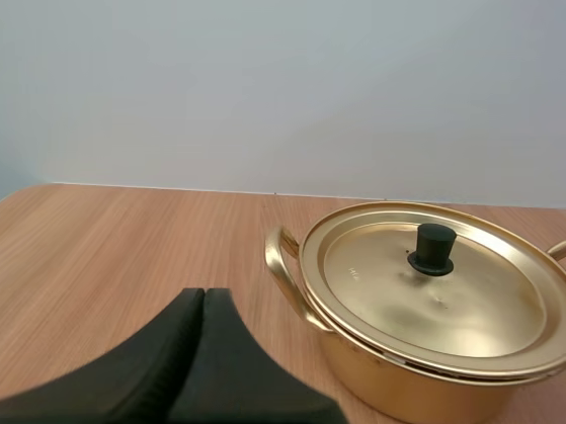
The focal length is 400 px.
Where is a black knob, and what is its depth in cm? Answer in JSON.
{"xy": [429, 258], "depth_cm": 24.3}
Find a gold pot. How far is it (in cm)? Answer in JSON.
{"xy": [434, 308], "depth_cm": 22.2}
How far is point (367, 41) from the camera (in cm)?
40.6
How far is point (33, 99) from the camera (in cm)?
47.3
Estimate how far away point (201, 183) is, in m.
0.51
